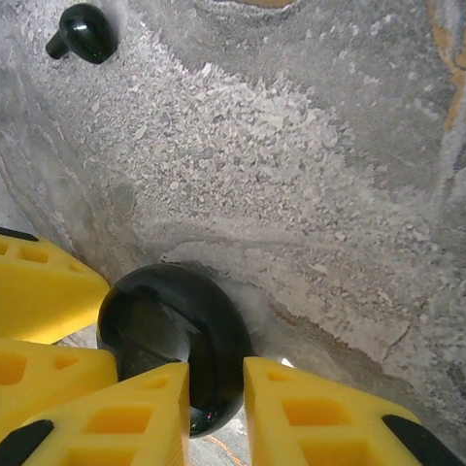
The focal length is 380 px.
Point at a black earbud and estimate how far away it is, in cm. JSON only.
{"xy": [85, 34], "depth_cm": 11.0}
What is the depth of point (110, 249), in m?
0.136
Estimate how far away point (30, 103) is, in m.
0.150
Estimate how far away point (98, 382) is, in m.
0.098
